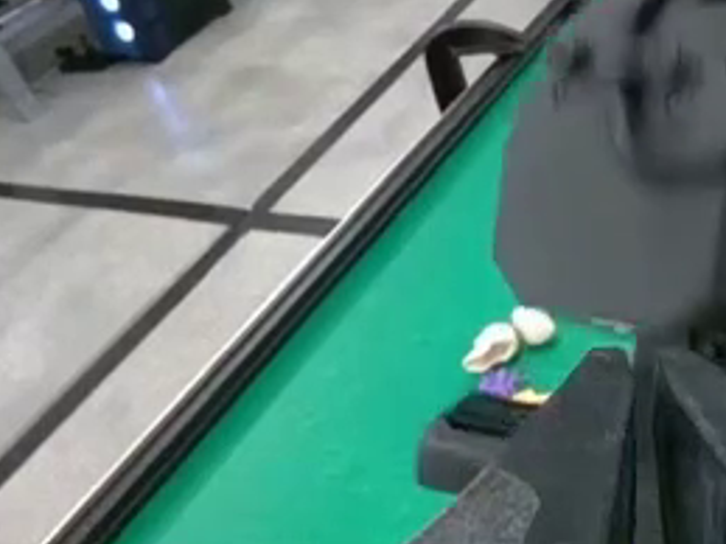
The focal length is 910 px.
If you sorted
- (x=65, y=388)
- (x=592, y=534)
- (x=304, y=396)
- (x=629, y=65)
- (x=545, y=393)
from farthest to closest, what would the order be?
1. (x=65, y=388)
2. (x=304, y=396)
3. (x=545, y=393)
4. (x=629, y=65)
5. (x=592, y=534)

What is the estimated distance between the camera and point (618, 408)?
85 mm

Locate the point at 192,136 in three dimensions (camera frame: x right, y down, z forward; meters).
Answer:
(-0.461, -0.386, 2.694)

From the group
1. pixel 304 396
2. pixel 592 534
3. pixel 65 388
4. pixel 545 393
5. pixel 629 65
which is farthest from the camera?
pixel 65 388

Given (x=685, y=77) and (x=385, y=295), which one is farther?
(x=385, y=295)

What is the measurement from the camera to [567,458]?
75 mm

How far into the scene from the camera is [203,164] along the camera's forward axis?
2.536 metres

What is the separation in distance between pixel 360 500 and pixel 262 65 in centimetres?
255.3

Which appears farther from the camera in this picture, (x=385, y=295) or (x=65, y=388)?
(x=65, y=388)

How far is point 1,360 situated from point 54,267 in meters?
0.308

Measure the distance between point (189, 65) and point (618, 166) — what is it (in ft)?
9.946

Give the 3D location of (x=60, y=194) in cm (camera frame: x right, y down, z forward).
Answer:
(-79.6, -21.4, 267.3)

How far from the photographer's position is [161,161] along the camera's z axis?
2.632 m

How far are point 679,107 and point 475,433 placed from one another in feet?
0.456

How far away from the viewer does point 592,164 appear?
20.3 cm

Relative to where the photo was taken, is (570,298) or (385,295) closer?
(570,298)

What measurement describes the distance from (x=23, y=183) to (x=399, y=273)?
7.820 feet

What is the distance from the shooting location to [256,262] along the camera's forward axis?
2082mm

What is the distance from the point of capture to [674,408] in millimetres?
86

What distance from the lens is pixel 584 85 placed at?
0.676 ft

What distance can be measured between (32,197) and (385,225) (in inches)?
87.51

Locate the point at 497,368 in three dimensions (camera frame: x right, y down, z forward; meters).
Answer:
(0.080, 0.057, 0.533)

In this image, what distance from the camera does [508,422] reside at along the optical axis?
29.9cm
